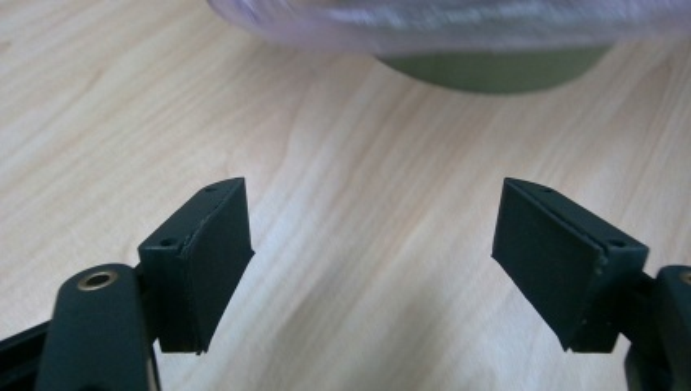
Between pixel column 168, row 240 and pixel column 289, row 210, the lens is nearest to pixel column 168, row 240.
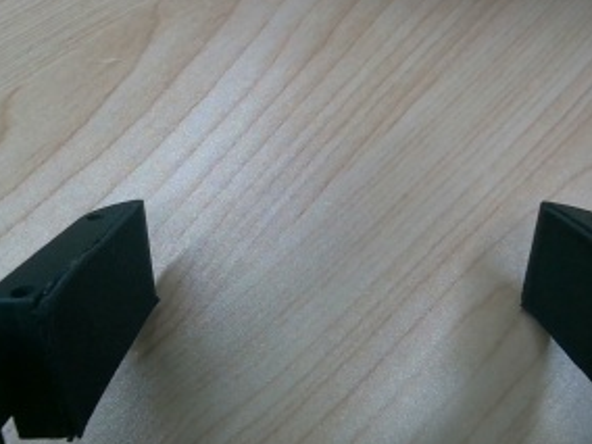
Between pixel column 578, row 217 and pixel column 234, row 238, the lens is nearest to pixel column 578, row 217.
